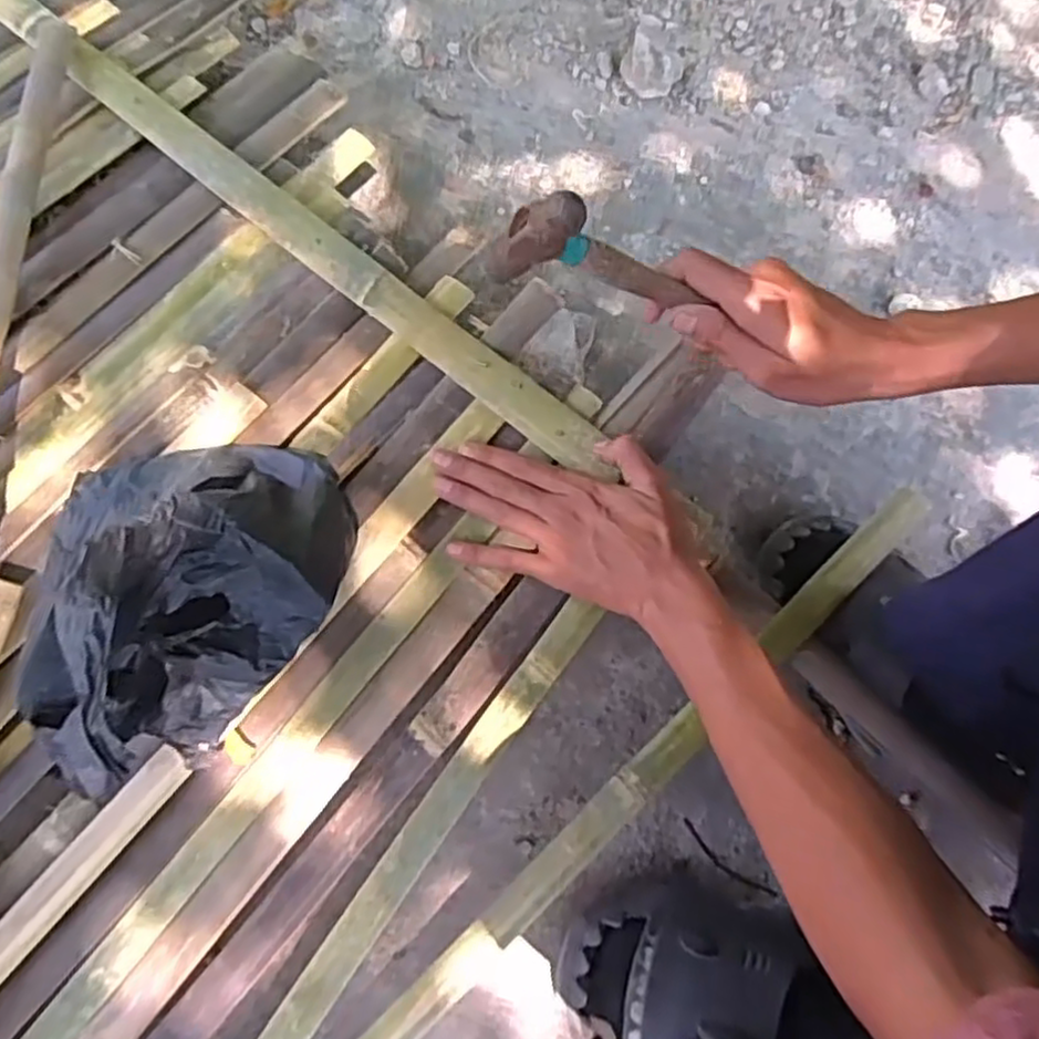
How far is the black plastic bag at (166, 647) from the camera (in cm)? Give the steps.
Endpoints: (105, 464), (105, 804)
Real size ≈ 21.4 cm
Apparent size = 804 − 464 = 340 px
Focal length ≈ 770 px
Depth = focal length × real size / apparent size = 770 × 21.4 / 340 = 48.5 cm
